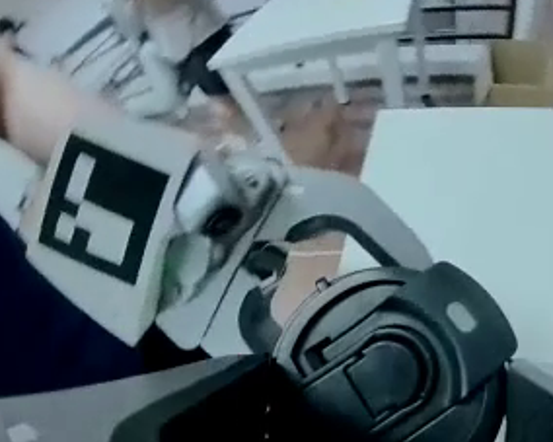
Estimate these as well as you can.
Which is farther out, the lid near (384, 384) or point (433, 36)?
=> Point (433, 36) lies farther out.
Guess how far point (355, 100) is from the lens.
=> It's about 164.9 centimeters away.
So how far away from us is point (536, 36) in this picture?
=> I'd say 87.7 centimeters.
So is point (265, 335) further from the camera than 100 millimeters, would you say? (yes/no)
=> yes
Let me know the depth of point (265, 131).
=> Maybe 106.1 centimeters.
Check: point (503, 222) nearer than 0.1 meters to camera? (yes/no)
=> no
